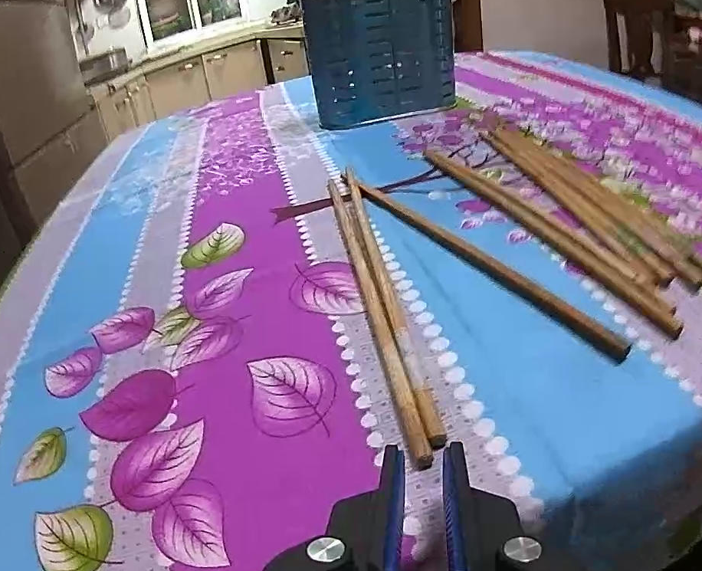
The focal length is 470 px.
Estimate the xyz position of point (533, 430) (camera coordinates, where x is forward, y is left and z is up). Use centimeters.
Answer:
(14.6, -6.1, -4.9)

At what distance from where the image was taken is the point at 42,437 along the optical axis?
18.5 cm

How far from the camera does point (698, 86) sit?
95.2 centimetres

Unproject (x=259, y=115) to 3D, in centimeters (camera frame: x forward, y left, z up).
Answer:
(58.1, 12.3, 22.1)

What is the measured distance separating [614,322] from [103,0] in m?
3.770

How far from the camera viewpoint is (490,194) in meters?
0.279

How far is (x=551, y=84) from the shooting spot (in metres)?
0.544

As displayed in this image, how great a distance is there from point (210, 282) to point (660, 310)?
230mm

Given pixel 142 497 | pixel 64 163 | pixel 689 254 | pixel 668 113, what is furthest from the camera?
pixel 64 163

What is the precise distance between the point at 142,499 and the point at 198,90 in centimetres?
321.0

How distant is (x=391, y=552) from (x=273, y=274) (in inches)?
7.49

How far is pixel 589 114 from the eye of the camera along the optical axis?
421 mm

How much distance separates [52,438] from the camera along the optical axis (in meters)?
0.183

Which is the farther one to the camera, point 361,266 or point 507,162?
point 507,162

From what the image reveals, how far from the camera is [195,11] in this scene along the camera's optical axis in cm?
304.4

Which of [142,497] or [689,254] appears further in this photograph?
[689,254]

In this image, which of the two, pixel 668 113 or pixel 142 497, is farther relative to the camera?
pixel 668 113

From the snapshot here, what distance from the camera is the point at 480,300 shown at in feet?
0.676

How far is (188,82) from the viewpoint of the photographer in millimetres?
2825

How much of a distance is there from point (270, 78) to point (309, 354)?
292.2 centimetres

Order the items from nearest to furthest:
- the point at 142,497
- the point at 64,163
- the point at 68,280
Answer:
1. the point at 142,497
2. the point at 68,280
3. the point at 64,163

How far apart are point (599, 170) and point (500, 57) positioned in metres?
0.548

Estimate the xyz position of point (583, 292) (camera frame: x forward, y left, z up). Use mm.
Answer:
(198, -106, -2)
